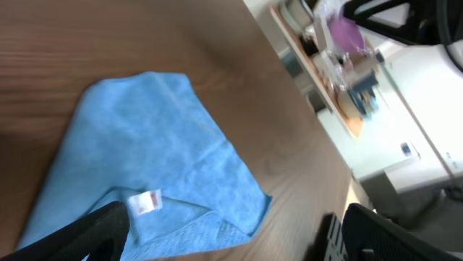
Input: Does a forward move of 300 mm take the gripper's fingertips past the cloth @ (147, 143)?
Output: yes
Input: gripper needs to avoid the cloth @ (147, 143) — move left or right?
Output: right
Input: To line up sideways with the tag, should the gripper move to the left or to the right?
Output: left
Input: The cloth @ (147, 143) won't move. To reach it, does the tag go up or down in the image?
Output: up
